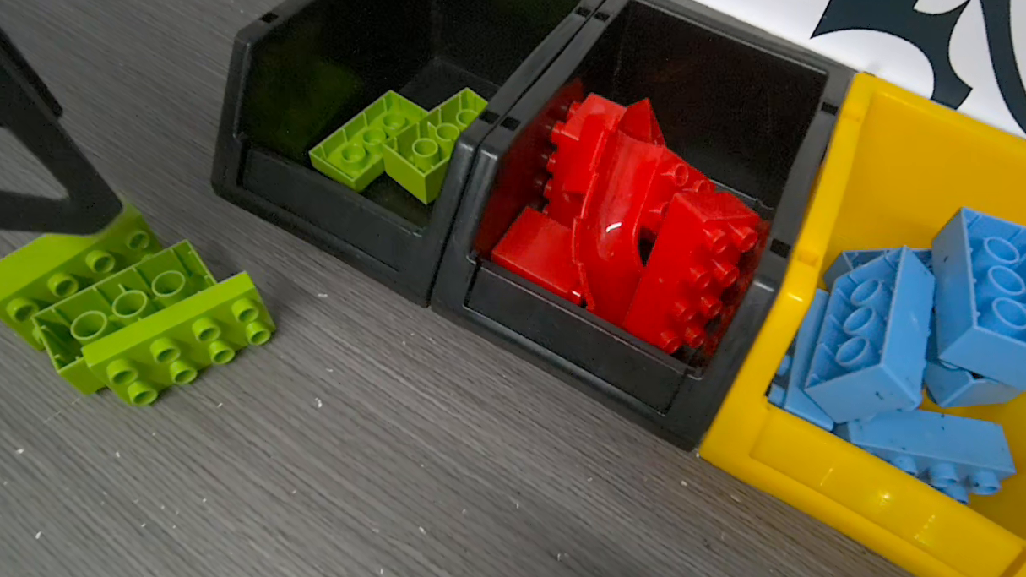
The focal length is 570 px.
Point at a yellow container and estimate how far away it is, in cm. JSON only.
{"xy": [1007, 552], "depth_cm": 18.5}
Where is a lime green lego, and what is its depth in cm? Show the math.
Location: (157, 354)
Endpoints: (164, 310), (195, 378)
Apparent span = √((195 − 164)² + (378 − 310)²) = 75 px
Physical span ≈ 3.0 cm
Distance from the camera = focal length × physical span ÷ apparent span = 570 × 3.0 ÷ 75 = 22.8 cm
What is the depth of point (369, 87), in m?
0.32
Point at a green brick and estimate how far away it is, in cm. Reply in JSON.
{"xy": [56, 266], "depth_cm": 23.0}
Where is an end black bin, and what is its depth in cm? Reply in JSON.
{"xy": [444, 13], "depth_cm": 34.6}
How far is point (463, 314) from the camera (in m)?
0.23
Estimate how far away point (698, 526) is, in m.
0.23
